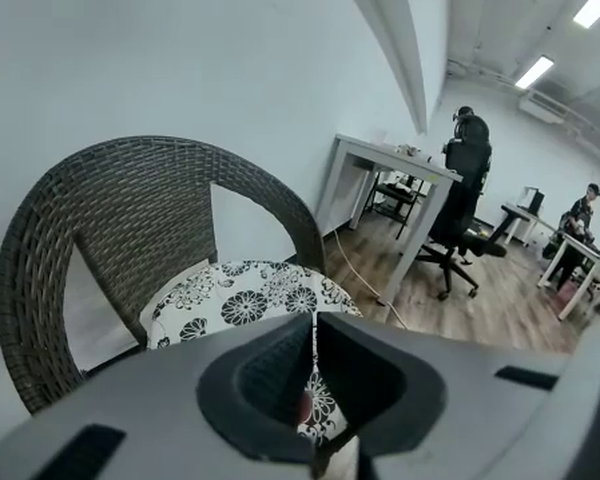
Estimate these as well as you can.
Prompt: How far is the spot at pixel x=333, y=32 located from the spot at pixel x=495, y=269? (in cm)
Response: around 278 centimeters

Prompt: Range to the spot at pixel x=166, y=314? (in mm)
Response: around 318 millimeters

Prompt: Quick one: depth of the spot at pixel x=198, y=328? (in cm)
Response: around 32 centimeters

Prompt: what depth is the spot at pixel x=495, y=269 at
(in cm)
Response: around 181 centimeters

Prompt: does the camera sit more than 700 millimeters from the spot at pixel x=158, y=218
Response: nope

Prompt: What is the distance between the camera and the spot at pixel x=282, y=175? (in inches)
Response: around 28 inches

